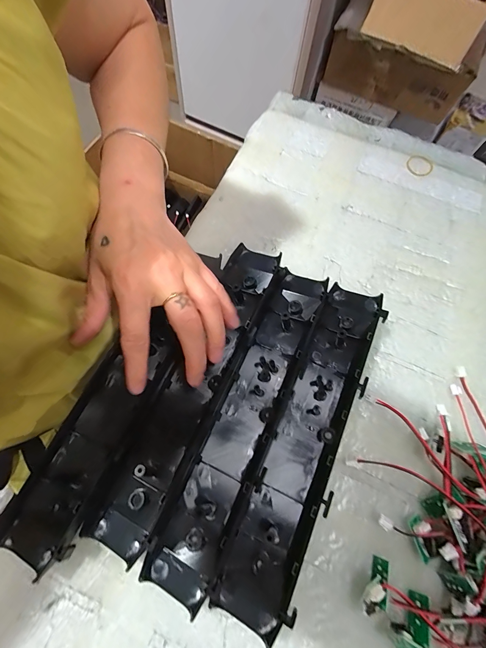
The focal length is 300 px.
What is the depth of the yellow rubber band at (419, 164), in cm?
36.5
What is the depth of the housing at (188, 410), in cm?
25.9
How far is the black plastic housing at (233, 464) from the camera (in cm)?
24.7
